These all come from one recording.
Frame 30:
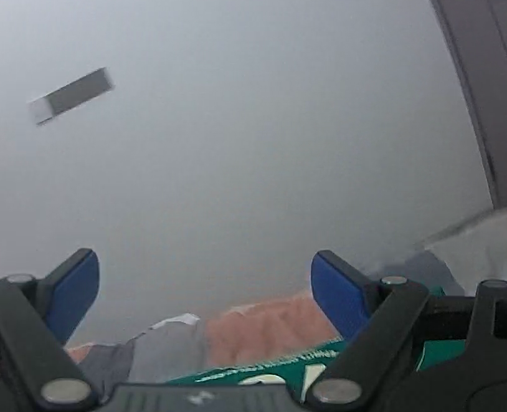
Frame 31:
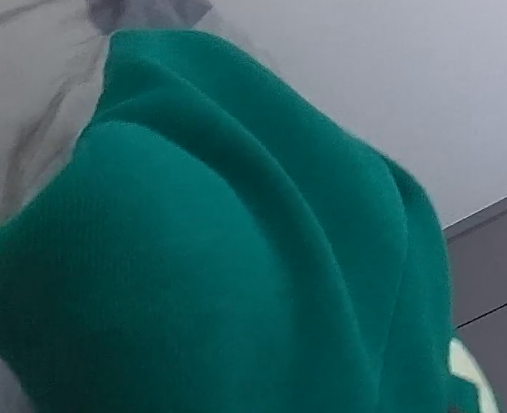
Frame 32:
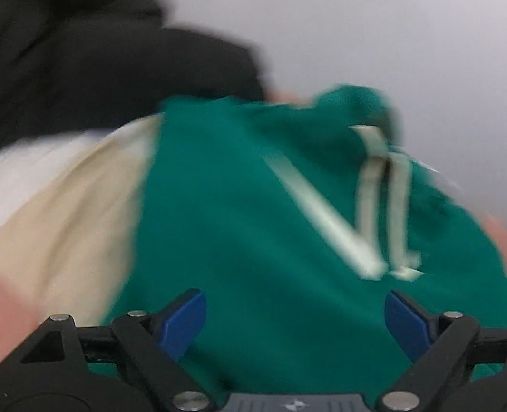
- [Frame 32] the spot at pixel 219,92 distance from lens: 0.45m
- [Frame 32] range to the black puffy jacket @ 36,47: 0.31m
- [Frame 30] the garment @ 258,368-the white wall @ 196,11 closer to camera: The garment
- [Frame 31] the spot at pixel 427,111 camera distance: 1.55m
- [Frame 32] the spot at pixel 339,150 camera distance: 0.43m
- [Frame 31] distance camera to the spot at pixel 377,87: 1.51m
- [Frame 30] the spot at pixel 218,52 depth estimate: 1.64m
